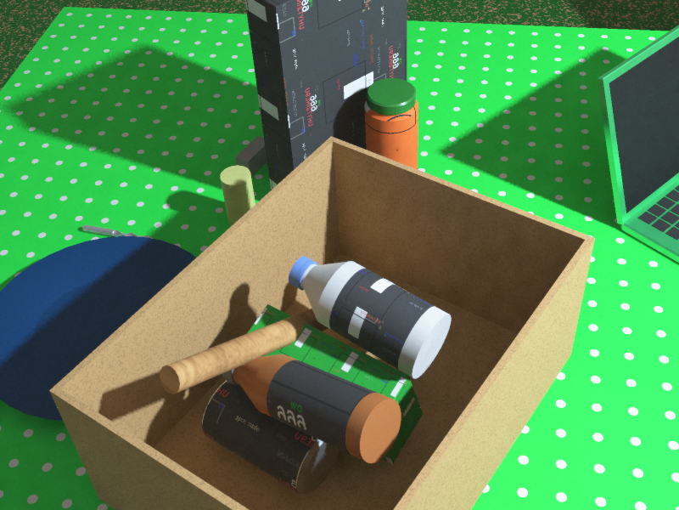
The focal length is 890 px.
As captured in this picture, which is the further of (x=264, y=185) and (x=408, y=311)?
(x=264, y=185)

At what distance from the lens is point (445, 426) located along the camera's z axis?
2.901ft

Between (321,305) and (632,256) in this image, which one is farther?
(632,256)

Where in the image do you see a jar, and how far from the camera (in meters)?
(392,121), 1.030 meters

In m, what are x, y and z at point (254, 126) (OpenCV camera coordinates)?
(-0.121, -0.182, 1.263)

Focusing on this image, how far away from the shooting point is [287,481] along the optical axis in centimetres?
80.9

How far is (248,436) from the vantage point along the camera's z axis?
82.2 cm

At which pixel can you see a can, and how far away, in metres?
[266,440], 0.813 metres

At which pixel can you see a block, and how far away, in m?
[253,155], 1.169 m

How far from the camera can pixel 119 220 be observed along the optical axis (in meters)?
1.134

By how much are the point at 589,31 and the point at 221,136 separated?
0.603m

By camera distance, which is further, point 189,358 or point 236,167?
point 236,167

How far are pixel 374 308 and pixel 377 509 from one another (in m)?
0.190

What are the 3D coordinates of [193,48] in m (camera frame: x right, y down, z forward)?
(-0.233, -0.328, 1.419)

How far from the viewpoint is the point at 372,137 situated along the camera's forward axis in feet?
3.478

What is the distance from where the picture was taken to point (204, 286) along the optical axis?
0.851 meters

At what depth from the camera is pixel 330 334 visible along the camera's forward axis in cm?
97.7

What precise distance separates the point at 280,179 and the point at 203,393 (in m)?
0.316

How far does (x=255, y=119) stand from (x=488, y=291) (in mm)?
488

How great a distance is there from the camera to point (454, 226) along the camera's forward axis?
0.918m

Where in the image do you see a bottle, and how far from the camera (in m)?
[373,313], 0.789 m
